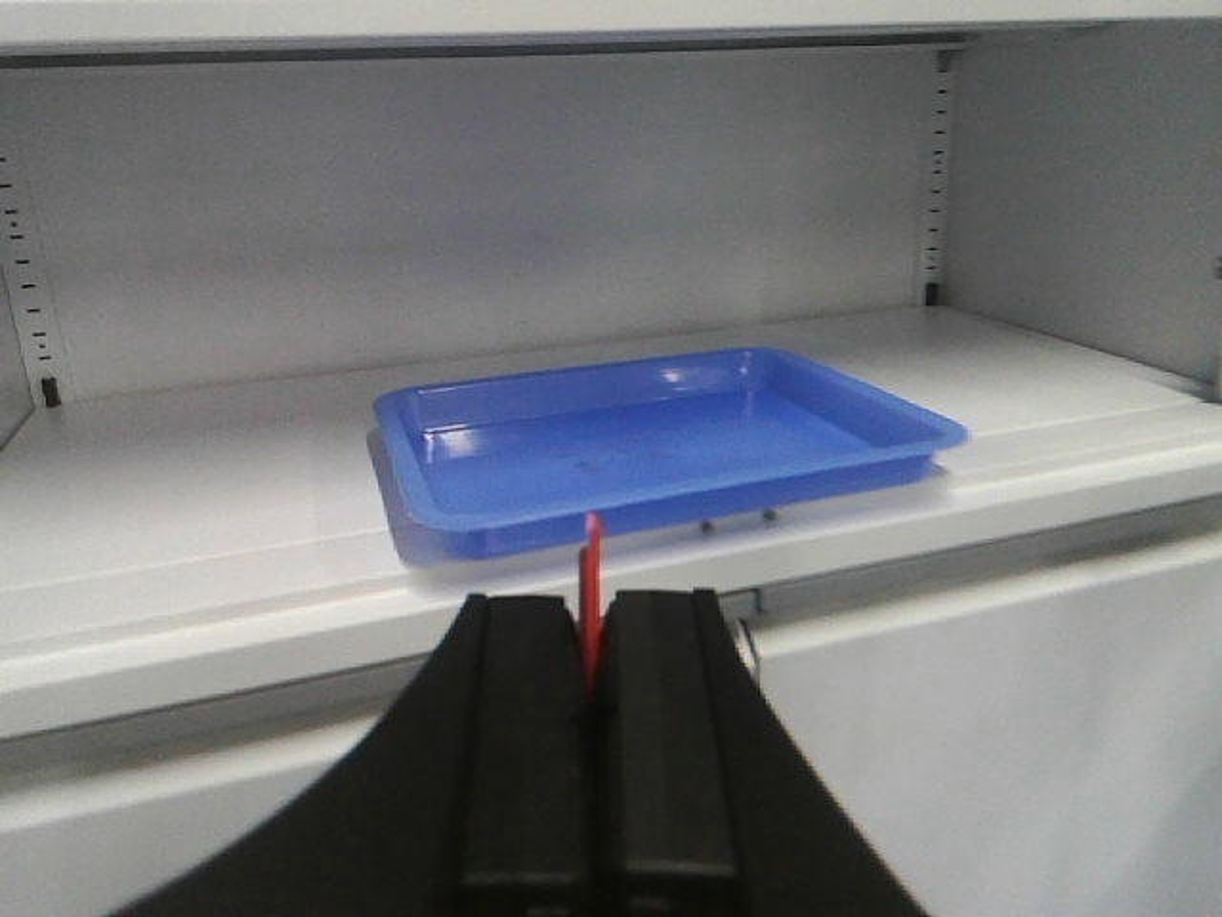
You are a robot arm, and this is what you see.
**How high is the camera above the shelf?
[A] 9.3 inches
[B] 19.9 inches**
[A]

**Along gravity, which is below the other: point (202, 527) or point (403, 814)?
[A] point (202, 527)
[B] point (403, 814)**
[A]

